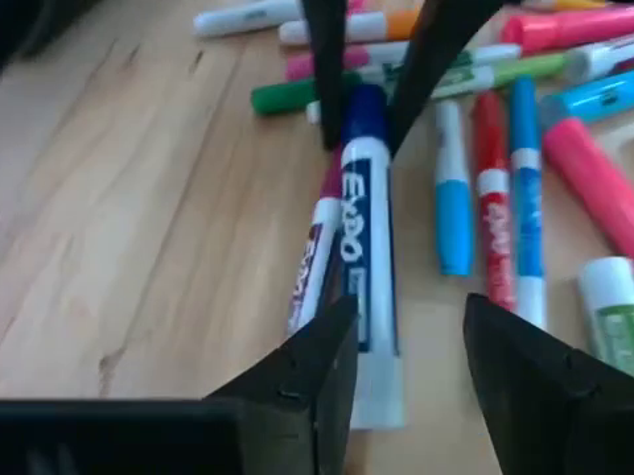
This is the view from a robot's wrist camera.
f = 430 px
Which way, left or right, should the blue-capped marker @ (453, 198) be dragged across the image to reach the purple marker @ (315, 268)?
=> left
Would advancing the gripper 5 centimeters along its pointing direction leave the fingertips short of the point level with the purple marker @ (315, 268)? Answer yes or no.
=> no
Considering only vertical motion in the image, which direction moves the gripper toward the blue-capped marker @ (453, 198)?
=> up
